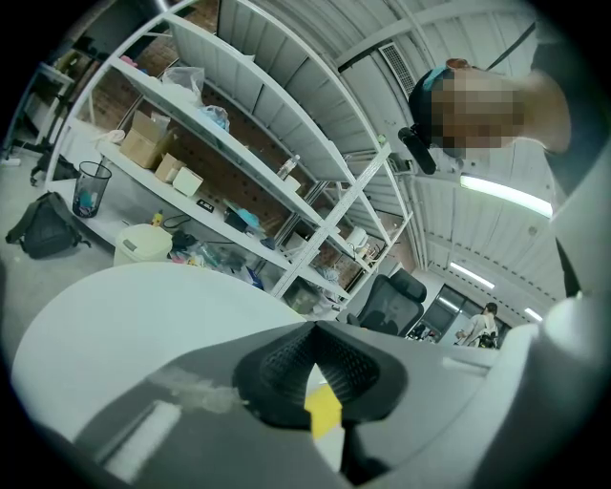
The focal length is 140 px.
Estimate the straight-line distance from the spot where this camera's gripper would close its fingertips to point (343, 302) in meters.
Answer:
2.012

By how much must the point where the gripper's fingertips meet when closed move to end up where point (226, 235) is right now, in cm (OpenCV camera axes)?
(-55.3, -13.9, 74.5)

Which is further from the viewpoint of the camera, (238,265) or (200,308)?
(238,265)

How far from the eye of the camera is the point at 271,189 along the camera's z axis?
4.661ft

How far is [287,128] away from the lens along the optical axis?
1.023 meters

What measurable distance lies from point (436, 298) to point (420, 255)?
2.118m

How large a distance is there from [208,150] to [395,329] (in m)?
2.405

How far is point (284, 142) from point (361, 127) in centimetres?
76.8

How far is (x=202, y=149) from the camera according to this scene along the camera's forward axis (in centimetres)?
103.3

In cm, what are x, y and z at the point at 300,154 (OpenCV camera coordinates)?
(-11.1, -97.5, 133.1)

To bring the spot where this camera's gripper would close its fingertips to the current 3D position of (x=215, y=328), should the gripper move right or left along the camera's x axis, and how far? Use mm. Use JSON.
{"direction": "left", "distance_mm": 157}

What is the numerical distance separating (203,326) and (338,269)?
102.09 inches

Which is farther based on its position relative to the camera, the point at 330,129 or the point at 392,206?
the point at 392,206

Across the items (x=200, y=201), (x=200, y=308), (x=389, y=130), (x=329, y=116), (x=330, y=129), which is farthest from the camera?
(x=389, y=130)

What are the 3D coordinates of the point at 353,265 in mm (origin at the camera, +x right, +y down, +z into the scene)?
(854, 328, 2817)

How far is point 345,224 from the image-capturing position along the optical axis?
89.65 inches

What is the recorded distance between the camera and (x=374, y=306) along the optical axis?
1.137 meters

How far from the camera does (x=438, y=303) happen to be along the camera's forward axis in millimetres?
4176

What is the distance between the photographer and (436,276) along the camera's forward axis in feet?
14.969

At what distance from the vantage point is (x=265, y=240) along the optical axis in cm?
116.7

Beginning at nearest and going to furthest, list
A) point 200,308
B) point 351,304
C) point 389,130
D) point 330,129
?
point 200,308
point 330,129
point 389,130
point 351,304

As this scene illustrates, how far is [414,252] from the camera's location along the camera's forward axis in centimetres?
423.8

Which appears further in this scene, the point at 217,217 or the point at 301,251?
the point at 301,251

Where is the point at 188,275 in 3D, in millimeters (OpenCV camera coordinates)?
(-236, 52, 228)

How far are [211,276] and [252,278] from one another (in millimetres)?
1115

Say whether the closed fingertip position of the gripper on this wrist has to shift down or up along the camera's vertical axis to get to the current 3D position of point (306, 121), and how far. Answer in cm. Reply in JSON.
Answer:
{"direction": "up", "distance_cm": 89.5}

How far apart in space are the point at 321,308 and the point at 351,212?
1.290 meters
